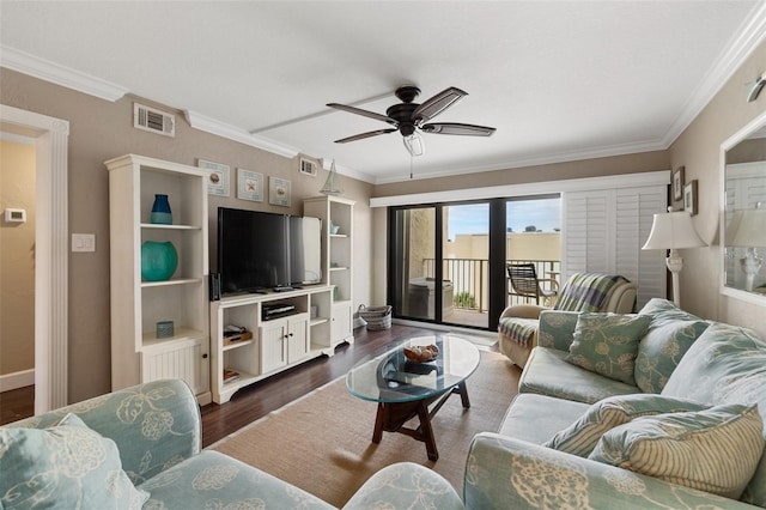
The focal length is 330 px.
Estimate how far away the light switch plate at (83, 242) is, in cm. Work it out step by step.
Opposite edges: (71, 242), (95, 242)
Real size: about 16.8 cm
Apparent size = 95 - 71 = 24 px
Distance = focal length * real size / apparent size = 330 * 16.8 / 24 = 231.0 cm
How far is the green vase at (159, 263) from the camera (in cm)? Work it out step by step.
Opposite edges: (159, 241), (159, 281)
Real size: about 30.2 cm
Apparent size = 281 - 241 = 40 px
Distance = focal length * real size / apparent size = 330 * 30.2 / 40 = 249.2 cm
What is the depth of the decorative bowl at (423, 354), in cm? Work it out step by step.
Opposite edges: (403, 354), (438, 351)
Real size: about 24.2 cm
Apparent size = sqrt((438 - 403)^2 + (354 - 351)^2) = 35 px
Distance = focal length * real size / apparent size = 330 * 24.2 / 35 = 228.2 cm
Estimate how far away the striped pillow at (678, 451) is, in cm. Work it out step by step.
Opposite edges: (602, 434), (754, 474)
Real size: about 35.4 cm
Apparent size = sqrt((754 - 602)^2 + (474 - 434)^2) = 157 px
Distance = focal length * real size / apparent size = 330 * 35.4 / 157 = 74.4 cm
